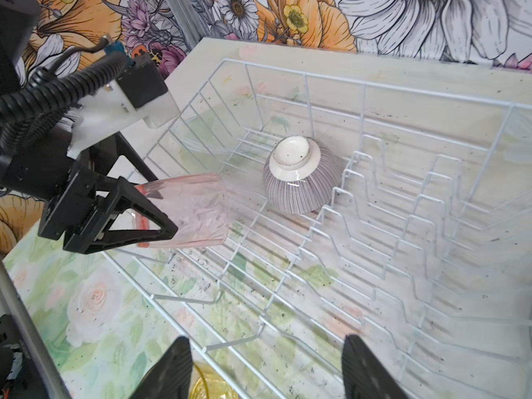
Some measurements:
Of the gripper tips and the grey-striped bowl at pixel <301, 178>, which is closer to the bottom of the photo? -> The gripper tips
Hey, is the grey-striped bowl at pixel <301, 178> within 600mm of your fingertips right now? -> Yes
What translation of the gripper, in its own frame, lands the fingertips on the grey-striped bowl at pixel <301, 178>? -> Right by 48mm, then down by 49mm, then forward by 253mm
